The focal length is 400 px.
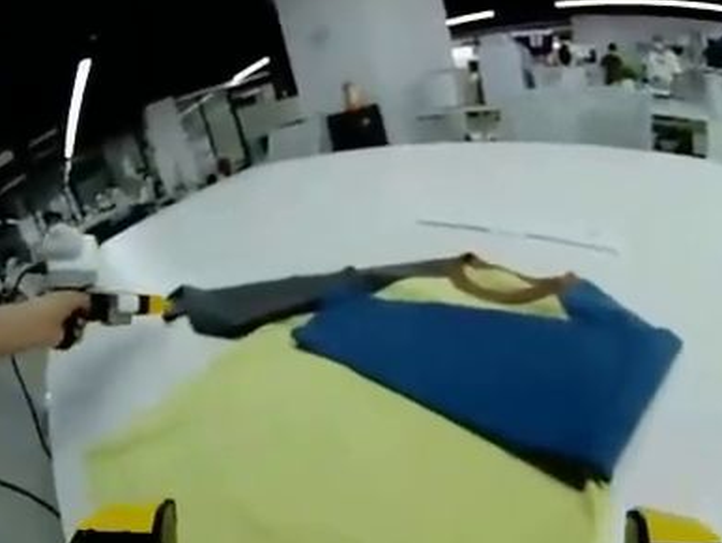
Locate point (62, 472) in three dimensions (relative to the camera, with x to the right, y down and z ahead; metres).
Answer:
(-0.309, 0.186, 0.280)

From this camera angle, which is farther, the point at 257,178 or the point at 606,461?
the point at 257,178

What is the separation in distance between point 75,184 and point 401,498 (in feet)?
18.140

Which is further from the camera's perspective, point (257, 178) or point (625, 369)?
point (257, 178)

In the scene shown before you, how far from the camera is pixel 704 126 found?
144.2cm

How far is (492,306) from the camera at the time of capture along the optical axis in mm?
337

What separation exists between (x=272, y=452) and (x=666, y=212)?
55.8 centimetres

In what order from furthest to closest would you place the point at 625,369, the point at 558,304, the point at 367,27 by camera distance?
the point at 367,27
the point at 558,304
the point at 625,369

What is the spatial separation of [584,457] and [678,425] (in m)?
0.078

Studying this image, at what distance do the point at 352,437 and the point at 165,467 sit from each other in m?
0.156

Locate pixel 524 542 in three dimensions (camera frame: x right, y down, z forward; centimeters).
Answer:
(7.6, 12.5, 14.3)

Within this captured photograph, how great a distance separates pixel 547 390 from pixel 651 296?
6.66 inches

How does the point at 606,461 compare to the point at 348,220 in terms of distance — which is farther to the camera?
the point at 348,220

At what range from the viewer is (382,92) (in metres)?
2.791

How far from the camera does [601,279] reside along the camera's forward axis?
1.104 ft

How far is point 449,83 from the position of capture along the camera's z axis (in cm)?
249.1

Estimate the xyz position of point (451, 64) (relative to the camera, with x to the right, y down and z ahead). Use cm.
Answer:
(76.6, -188.3, 317.3)

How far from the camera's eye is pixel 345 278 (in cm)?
45.8

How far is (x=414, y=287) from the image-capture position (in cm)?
39.1

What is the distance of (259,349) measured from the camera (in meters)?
0.362

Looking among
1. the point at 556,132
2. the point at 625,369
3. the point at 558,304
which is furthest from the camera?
the point at 556,132

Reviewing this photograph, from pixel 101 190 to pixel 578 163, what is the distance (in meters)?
5.332

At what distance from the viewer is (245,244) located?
2.360 ft
